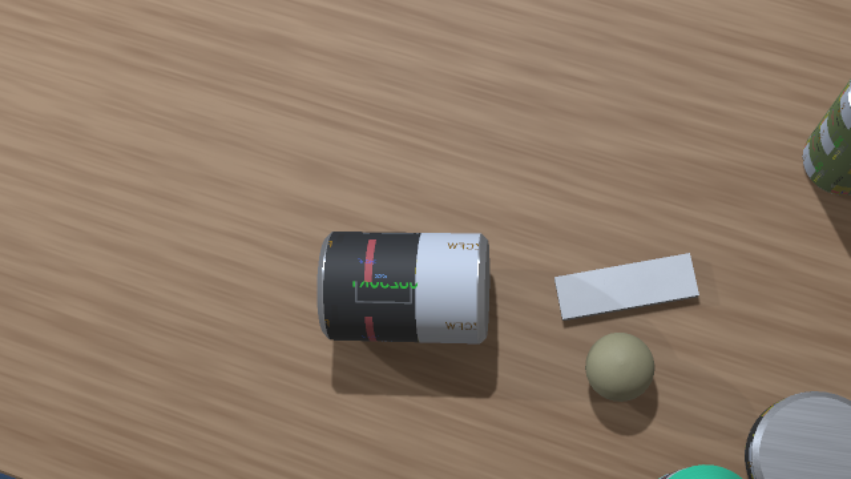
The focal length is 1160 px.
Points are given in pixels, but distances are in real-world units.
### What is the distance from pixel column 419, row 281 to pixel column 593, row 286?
13.2 cm

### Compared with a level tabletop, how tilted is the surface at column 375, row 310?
36°

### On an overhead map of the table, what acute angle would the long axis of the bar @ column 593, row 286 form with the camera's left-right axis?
9°

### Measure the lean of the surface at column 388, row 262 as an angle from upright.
76°

